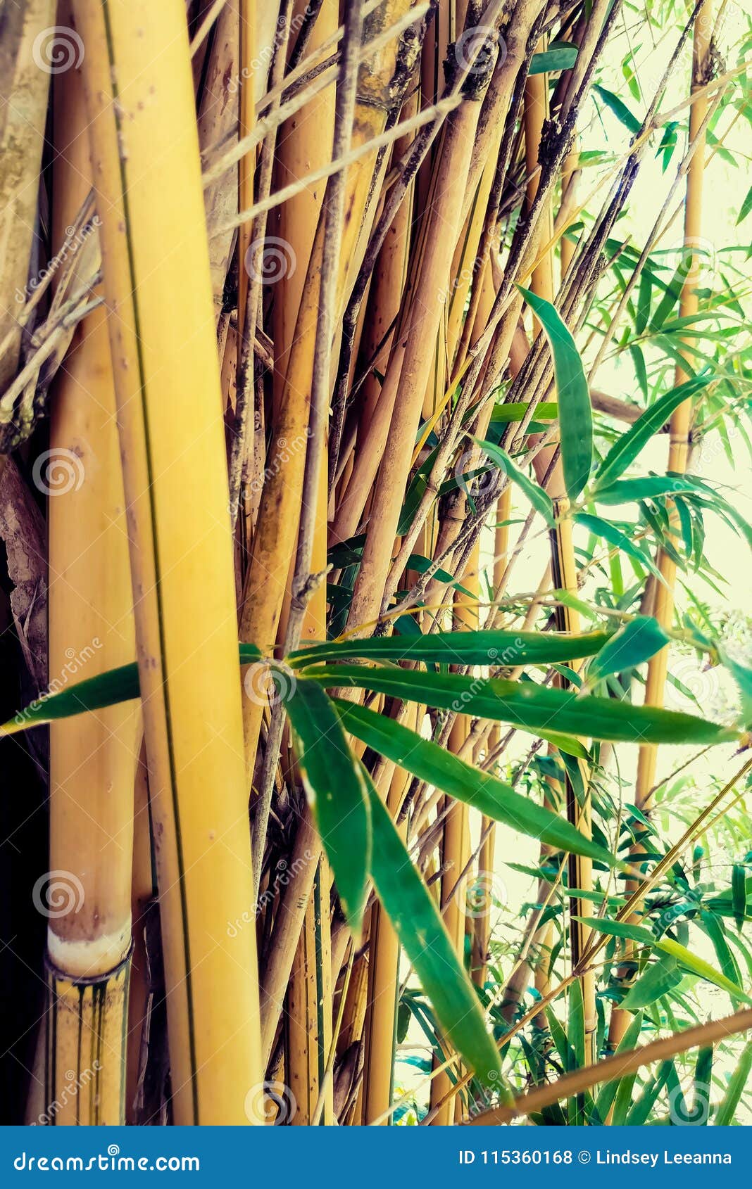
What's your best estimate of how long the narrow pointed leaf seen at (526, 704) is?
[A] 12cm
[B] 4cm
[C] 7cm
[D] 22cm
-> [D] 22cm
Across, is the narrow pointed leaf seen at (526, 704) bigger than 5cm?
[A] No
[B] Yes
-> [A] No
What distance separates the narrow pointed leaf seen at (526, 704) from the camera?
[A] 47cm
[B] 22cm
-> [A] 47cm
